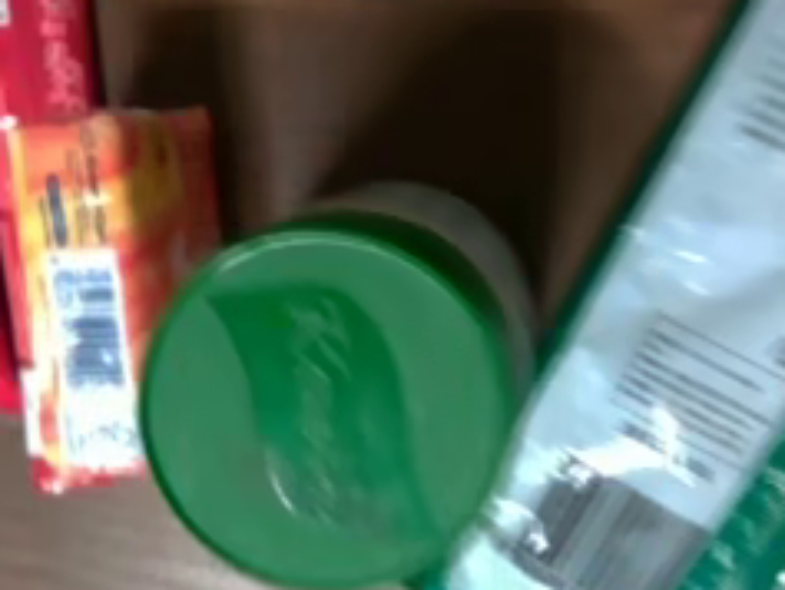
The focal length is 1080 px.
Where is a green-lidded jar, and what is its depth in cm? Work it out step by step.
Location: (339, 359)
Edges: (167, 317), (506, 442)
Apparent size = sqrt((506 - 167)**2 + (442 - 317)**2) = 361 px
Physical size ~ 6.0 cm
Distance from the camera = focal length * physical size / apparent size = 1080 * 6.0 / 361 = 18.0 cm
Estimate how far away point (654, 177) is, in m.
0.234
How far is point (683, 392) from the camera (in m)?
0.237
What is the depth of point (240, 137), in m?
0.256
